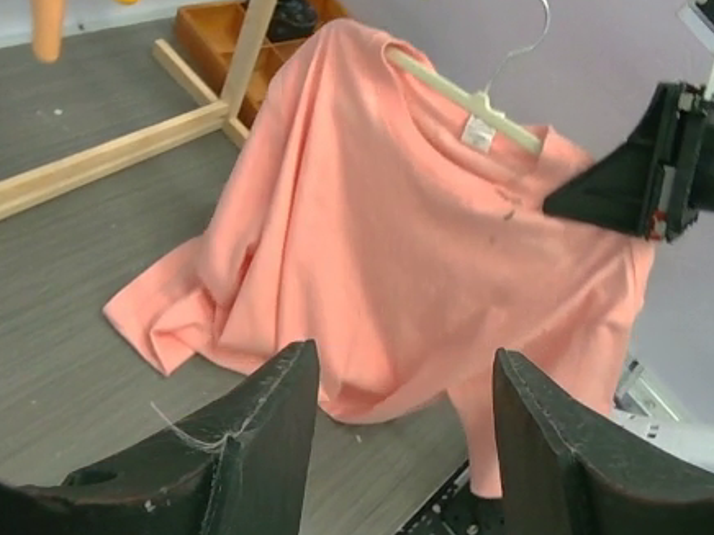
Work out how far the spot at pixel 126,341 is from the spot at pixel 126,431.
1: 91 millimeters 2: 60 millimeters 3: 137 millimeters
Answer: 1
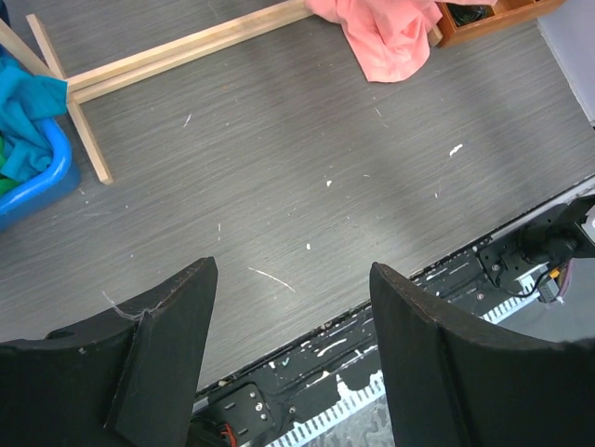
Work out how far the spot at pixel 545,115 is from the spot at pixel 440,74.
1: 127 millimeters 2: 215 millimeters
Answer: 2
